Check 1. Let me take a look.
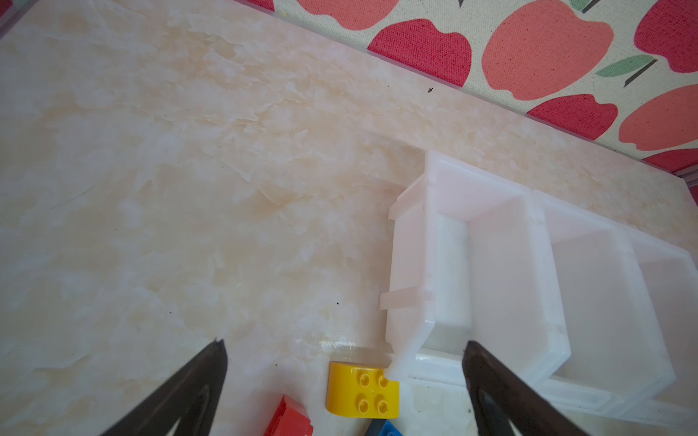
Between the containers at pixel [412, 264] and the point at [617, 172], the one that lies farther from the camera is the point at [617, 172].
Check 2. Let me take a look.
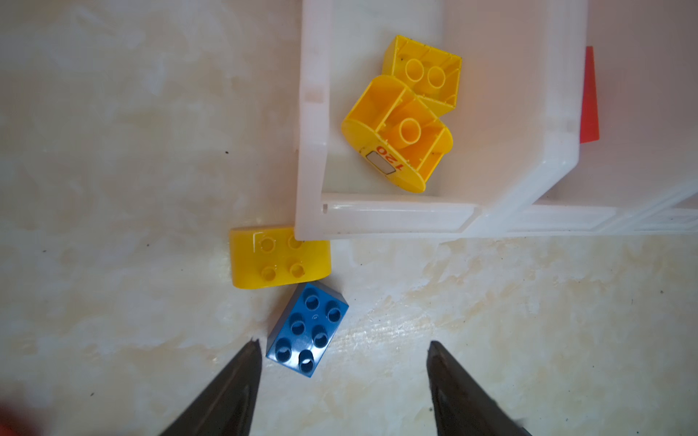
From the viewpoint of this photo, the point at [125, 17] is 13.7 cm away.
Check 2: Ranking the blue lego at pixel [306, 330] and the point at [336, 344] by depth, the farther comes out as the point at [336, 344].
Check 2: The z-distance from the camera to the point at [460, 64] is 16.1 cm.
